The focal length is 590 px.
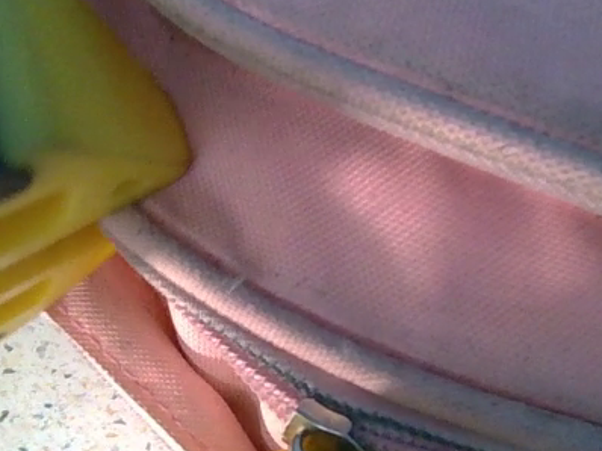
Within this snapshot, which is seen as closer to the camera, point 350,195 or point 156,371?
point 350,195

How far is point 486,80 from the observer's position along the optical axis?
70mm

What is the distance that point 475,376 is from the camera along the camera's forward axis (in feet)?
0.238

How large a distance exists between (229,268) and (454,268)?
0.097ft

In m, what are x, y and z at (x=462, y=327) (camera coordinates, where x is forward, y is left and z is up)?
(0.073, -0.020, -0.013)

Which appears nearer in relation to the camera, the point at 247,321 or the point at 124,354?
the point at 247,321

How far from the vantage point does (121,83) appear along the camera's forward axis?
72mm

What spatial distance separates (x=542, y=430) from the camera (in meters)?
0.070

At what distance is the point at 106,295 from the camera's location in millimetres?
107

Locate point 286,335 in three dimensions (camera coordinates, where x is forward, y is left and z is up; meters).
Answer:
(0.075, 0.002, -0.014)

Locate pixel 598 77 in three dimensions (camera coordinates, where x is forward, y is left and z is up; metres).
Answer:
(0.069, -0.035, 0.017)

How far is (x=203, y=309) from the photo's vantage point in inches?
3.09

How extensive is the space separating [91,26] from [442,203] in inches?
1.85

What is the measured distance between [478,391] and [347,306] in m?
0.020

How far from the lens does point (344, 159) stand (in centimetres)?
7.6

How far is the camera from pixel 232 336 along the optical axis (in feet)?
0.259

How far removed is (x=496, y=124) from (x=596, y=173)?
1.2 centimetres

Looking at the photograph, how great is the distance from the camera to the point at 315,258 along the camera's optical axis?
0.077 metres

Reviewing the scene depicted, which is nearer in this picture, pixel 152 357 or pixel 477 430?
pixel 477 430

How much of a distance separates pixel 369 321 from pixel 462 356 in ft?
0.041

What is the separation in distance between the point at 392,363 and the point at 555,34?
0.147 feet
